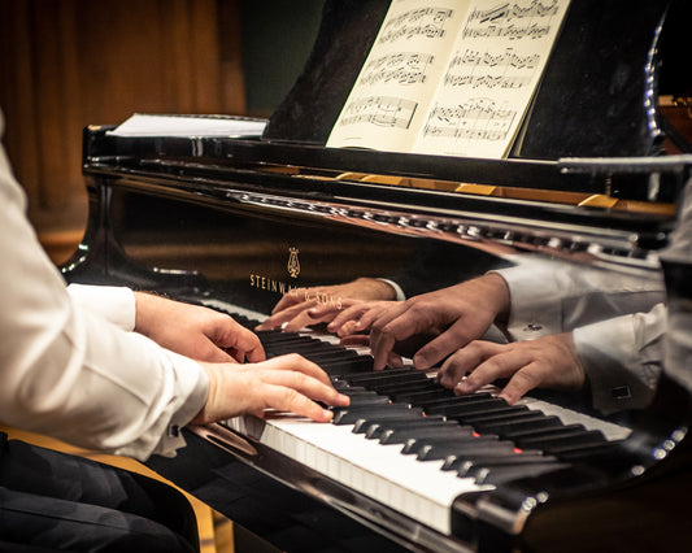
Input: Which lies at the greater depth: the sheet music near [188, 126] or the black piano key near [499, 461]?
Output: The sheet music lies farther out.
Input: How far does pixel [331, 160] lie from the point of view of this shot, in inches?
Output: Close to 60.2 inches.
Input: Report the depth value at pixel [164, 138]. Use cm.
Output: Somewhere near 193.3 centimeters.
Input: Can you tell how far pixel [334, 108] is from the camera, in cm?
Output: Approximately 170.2 centimeters.
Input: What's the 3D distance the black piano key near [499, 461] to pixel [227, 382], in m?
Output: That's roughly 0.258 meters.
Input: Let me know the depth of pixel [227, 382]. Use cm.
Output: Depth: 118.5 centimeters.
